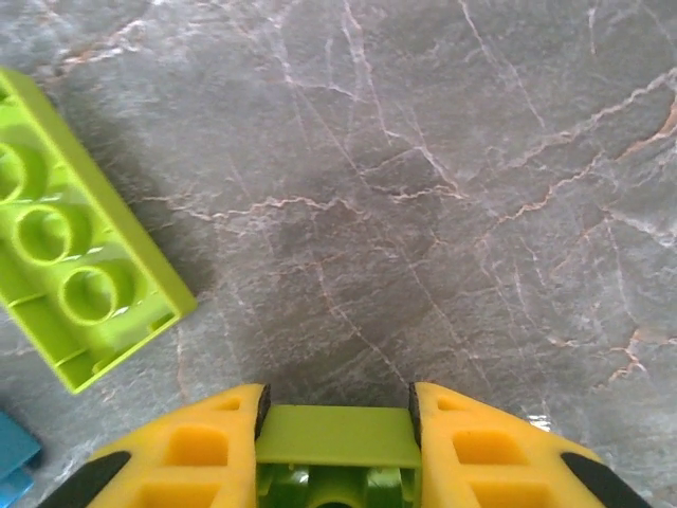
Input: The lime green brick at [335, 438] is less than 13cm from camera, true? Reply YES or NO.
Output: YES
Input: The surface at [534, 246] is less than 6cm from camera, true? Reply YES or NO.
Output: NO
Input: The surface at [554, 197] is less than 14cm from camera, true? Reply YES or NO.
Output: YES
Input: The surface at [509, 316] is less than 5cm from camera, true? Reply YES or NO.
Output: NO
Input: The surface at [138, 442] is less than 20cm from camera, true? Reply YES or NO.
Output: YES
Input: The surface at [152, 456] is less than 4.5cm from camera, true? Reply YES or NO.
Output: NO
